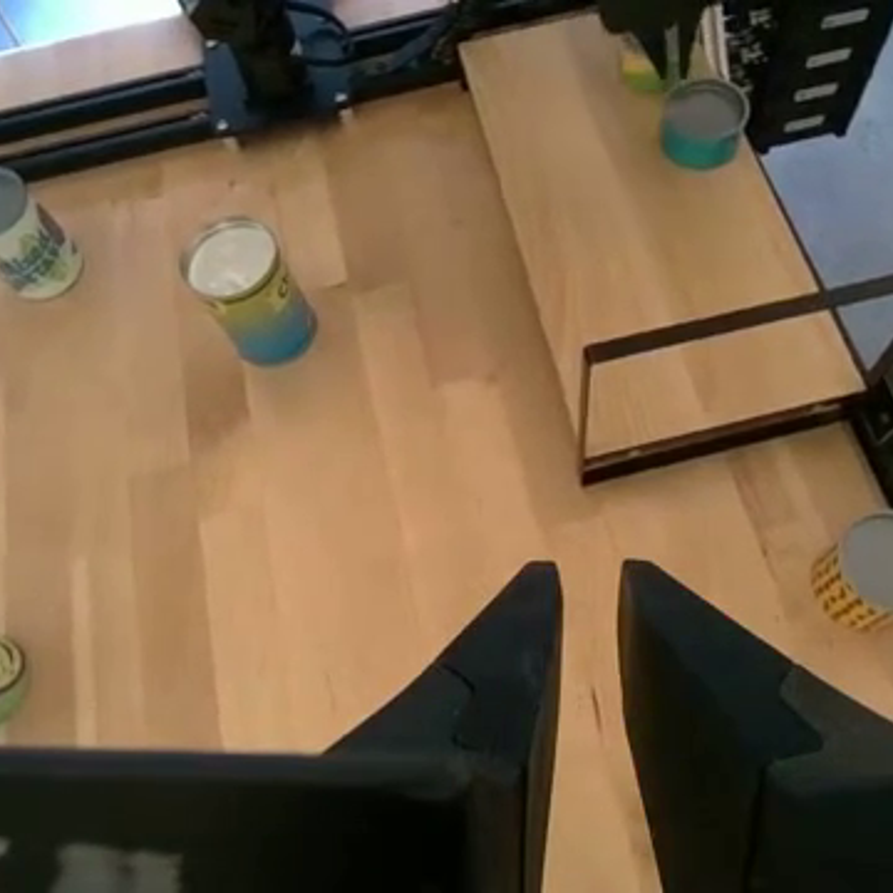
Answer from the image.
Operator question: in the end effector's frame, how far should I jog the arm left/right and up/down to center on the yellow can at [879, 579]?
Right 8.3 inches and down 7.0 inches
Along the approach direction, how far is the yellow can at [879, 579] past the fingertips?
13.0 inches
